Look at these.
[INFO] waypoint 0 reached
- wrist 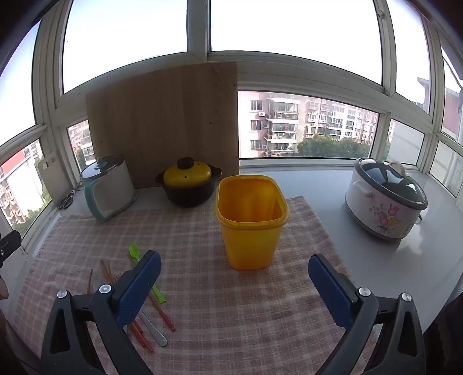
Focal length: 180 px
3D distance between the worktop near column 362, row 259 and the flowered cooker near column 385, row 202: 150mm
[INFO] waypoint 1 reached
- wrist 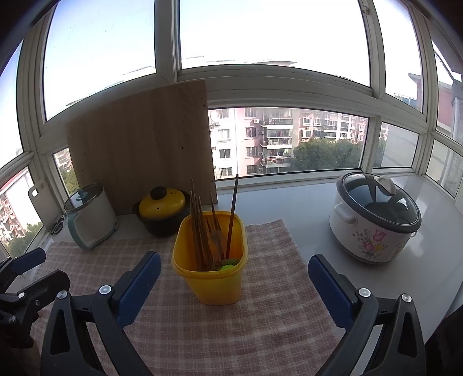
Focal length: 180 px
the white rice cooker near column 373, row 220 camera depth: 283mm
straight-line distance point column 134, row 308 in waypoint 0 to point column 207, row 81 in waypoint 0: 569mm
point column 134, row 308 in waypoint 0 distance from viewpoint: 67mm
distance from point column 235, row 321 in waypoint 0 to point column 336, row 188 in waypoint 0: 568mm
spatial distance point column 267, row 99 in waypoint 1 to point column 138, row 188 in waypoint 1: 528mm
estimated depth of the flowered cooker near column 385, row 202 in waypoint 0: 310mm
